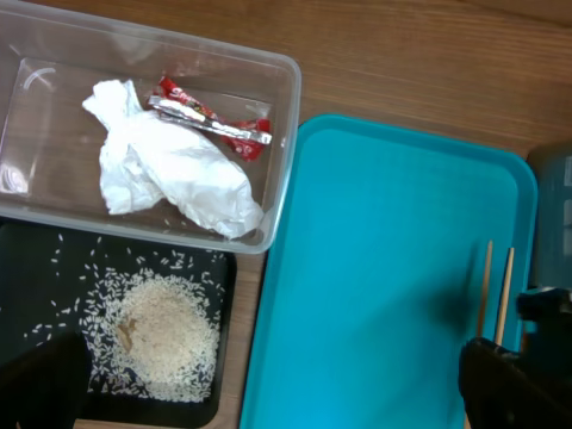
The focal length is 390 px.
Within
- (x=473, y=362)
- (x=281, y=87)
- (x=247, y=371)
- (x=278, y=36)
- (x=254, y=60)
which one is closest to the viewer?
(x=473, y=362)

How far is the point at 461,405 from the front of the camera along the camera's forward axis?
17.77 inches

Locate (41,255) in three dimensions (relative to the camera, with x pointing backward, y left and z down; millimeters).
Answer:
(-405, 262, 44)

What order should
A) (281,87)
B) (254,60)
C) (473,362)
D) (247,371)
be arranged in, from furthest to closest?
1. (247,371)
2. (281,87)
3. (254,60)
4. (473,362)

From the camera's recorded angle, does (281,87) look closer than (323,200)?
Yes

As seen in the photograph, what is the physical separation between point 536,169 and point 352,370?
1.072 feet

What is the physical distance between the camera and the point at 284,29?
462 mm

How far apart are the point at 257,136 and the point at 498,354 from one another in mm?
374

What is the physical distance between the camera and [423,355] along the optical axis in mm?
450

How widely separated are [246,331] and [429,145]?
0.999 ft

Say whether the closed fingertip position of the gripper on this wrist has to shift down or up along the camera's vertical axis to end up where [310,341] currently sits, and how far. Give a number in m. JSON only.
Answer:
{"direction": "down", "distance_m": 0.109}

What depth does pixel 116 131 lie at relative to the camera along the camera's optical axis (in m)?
0.398

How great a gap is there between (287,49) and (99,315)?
369 mm

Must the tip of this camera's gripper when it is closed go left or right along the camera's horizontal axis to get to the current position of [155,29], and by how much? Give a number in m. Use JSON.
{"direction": "left", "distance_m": 0.115}

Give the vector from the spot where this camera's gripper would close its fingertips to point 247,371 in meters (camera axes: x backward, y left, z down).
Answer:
(-0.328, 0.040, 0.138)

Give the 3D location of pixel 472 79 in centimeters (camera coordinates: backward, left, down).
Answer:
(-48.7, -23.3, -17.0)

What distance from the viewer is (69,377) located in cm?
8.5

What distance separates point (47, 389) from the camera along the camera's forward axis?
0.252ft

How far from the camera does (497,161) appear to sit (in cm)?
47.4

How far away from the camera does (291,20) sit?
1.522 ft

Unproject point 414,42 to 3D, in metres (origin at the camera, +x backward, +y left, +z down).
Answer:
(-0.481, -0.159, -0.214)

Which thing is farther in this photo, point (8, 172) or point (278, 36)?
point (278, 36)

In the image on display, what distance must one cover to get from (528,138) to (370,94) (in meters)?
0.211

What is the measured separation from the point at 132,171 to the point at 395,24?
14.14 inches

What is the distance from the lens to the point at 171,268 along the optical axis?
42.2 centimetres

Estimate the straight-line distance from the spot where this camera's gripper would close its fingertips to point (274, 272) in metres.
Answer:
0.340

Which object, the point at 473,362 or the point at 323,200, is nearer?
the point at 473,362
